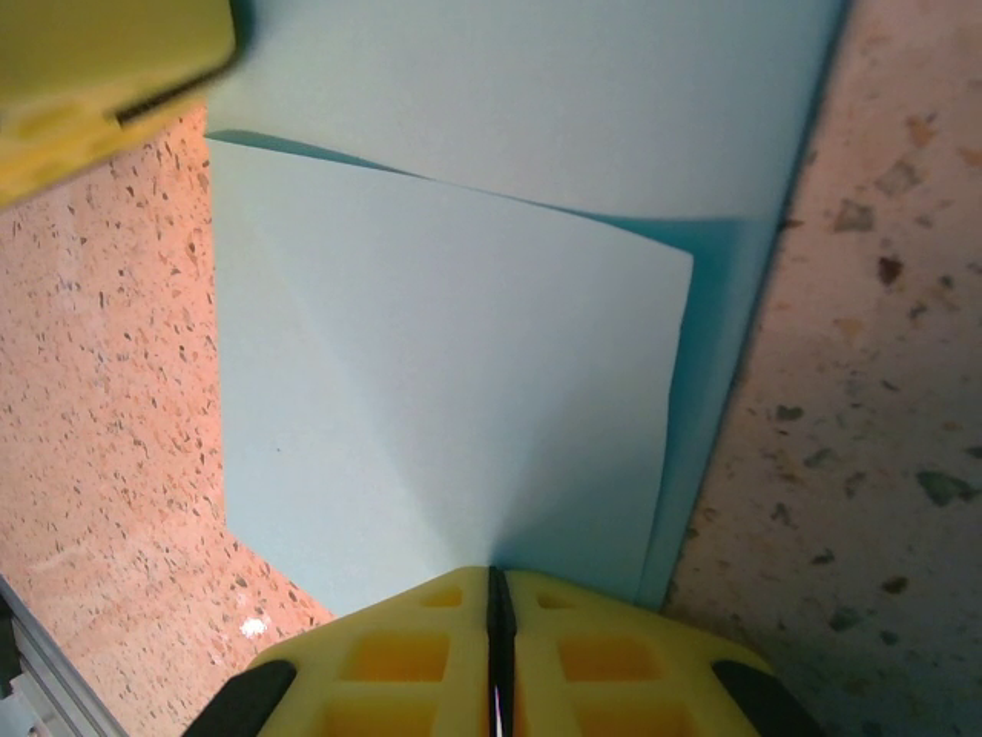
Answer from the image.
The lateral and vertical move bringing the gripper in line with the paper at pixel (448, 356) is 0.8 centimeters to the left and 3.6 centimeters up.
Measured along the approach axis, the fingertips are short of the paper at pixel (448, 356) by 1.1 centimeters.
